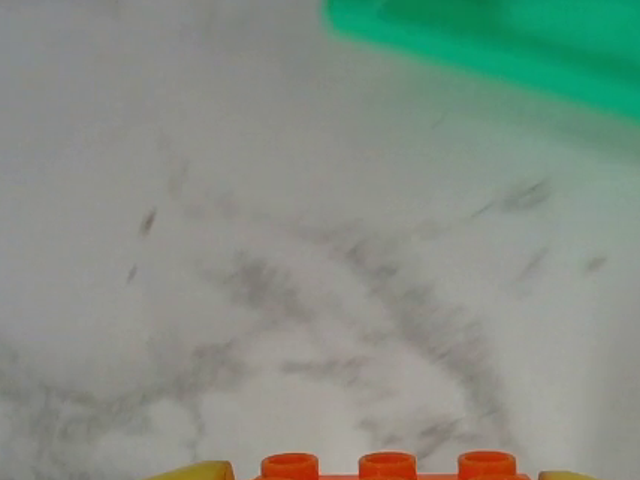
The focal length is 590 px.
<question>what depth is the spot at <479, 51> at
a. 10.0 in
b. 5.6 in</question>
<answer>b.</answer>
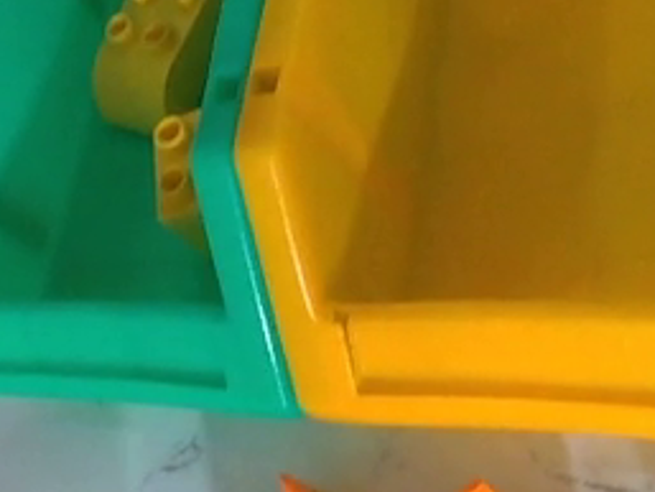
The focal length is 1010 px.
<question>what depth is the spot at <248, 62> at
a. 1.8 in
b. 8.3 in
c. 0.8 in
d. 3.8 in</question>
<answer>b.</answer>
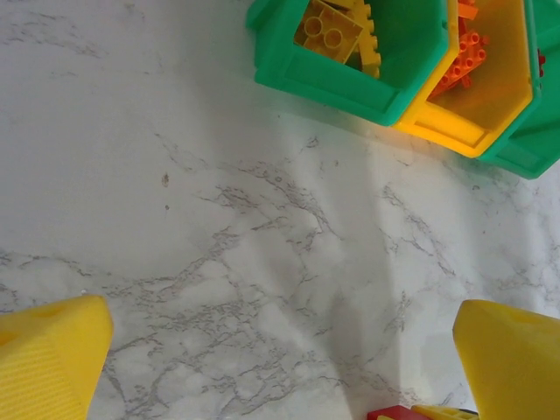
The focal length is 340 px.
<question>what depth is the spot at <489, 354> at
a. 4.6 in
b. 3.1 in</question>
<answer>b.</answer>
